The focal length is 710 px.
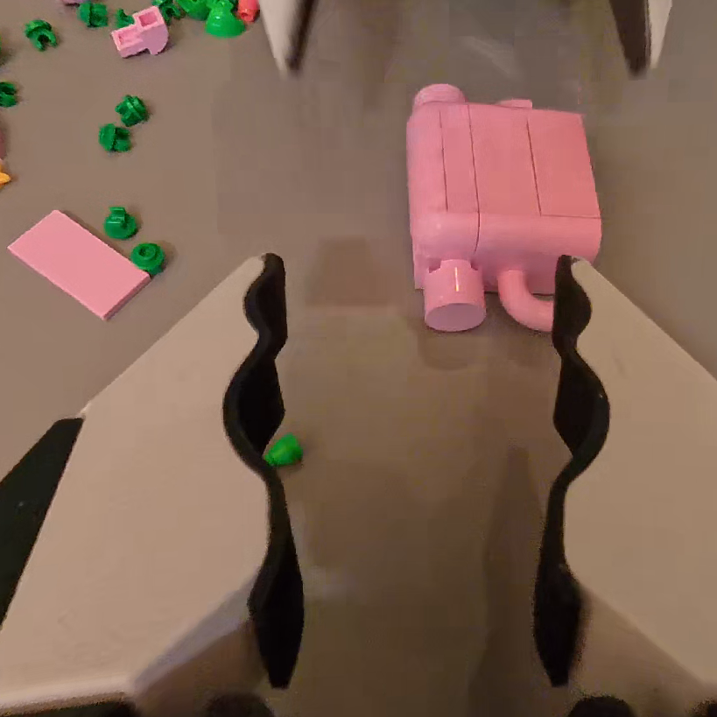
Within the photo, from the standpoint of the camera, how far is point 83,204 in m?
0.199

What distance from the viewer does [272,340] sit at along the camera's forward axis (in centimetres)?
11.1

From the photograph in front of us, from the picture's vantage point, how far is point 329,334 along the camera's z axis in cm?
18.7

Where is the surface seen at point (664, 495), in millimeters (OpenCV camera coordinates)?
(36, 16, 79)

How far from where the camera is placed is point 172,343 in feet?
0.367

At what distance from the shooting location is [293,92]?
22.1cm

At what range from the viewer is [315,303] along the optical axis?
191 mm

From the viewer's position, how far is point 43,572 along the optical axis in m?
0.077

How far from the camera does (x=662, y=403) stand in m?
0.093

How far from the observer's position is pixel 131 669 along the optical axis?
6.7 centimetres
